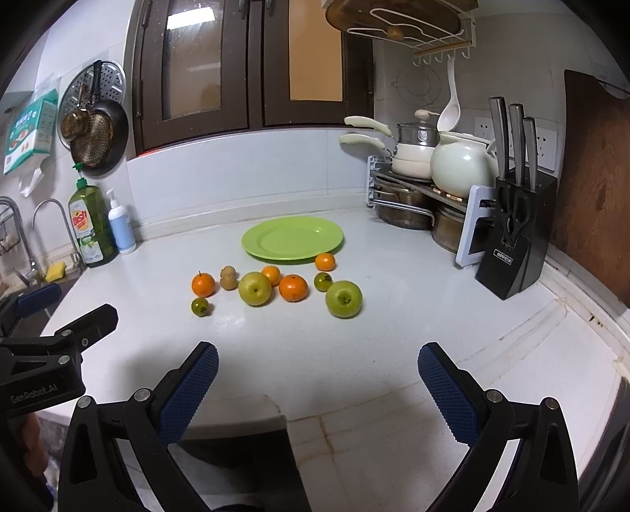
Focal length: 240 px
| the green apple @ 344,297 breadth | 0.048 meters |
